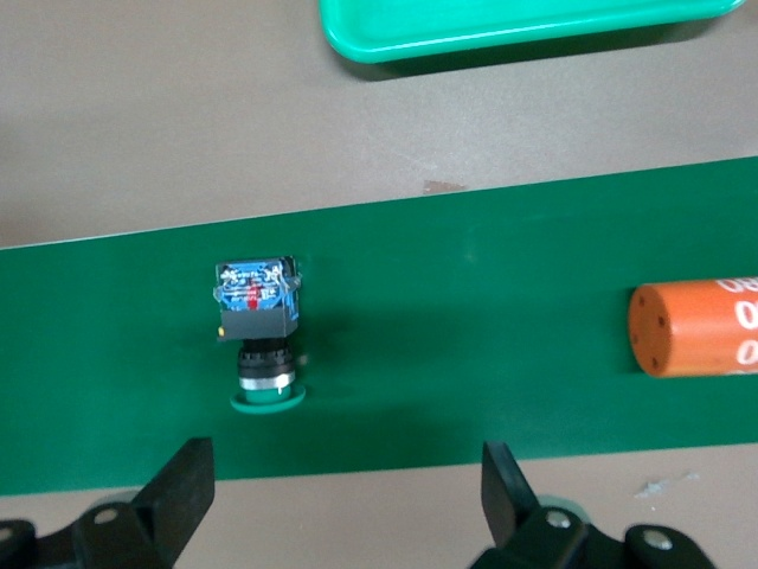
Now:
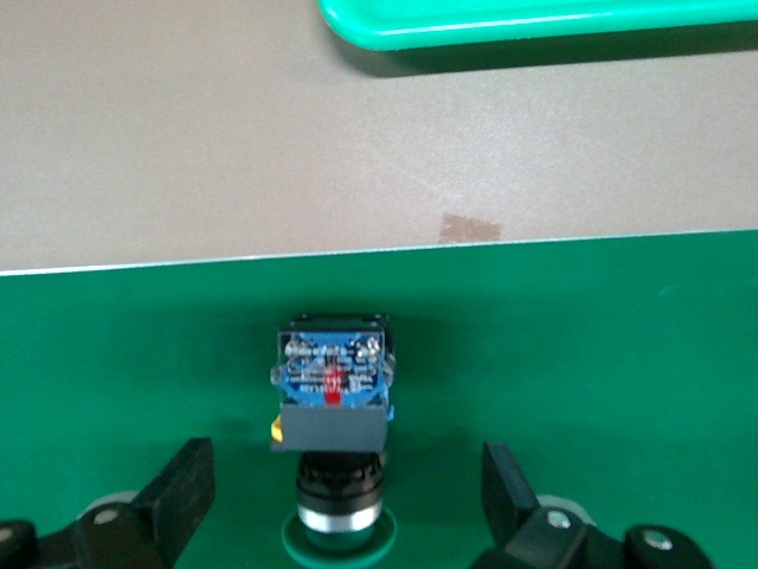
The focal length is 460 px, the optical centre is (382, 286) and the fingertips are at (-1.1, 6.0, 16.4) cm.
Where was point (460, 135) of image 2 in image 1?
[433, 121]
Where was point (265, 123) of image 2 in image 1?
[288, 121]
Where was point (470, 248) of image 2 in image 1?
[432, 197]
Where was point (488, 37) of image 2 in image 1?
[448, 49]
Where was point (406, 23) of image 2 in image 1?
[390, 41]
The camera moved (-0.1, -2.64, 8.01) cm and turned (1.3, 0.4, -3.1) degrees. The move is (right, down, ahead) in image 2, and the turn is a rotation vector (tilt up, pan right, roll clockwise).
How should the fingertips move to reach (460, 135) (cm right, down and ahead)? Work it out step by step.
Same point in image 1: (433, 121)
Lens distortion: small
With the camera's turn undone = (433, 121) rotated by (-1.3, -0.4, 3.1) degrees = (438, 136)
Parallax in x = 438 - 460 = -22 px
Pixels from centre = 438 - 382 = 56 px
Depth = (focal length * move right - pixels from centre * move ahead) / parallax = (460 * (-0.1) - 56 * 8.01) / (-22) = (-46 - 448.56) / (-22) = -494.56 / (-22) = 22.5 cm
Right of the camera = (x - centre x) * depth / focal length = (460 - 382) * 22.5 / 460 = 3.8 cm
Down from the camera = (y - centre y) * depth / focal length = (135 - 286) * 22.5 / 460 = -7.4 cm
From the fingertips = (right, down, depth) - fingertips = (3.8, -7.4, 22.5) - (-1.1, 6.0, 16.4) = (4.9, -13.4, 6.1) cm
Between the fingers? no
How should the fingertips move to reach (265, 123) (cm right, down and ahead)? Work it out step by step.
Same point in image 1: (288, 121)
Lens distortion: small
With the camera's turn undone = (288, 121) rotated by (-1.3, -0.4, 3.1) degrees = (294, 128)
Parallax in x = 294 - 265 = 29 px
Pixels from centre = 294 - 382 = -88 px
Depth = (focal length * move right - pixels from centre * move ahead) / parallax = (460 * (-0.1) - (-88) * 8.01) / 29 = (-46 - (-704.88)) / 29 = 658.88 / 29 = 22.7 cm
Right of the camera = (x - centre x) * depth / focal length = (265 - 382) * 22.7 / 460 = -5.8 cm
Down from the camera = (y - centre y) * depth / focal length = (123 - 286) * 22.7 / 460 = -8.0 cm
From the fingertips = (right, down, depth) - fingertips = (-5.8, -8.0, 22.7) - (-1.1, 6.0, 16.4) = (-4.7, -14.0, 6.3) cm
Between the fingers? no
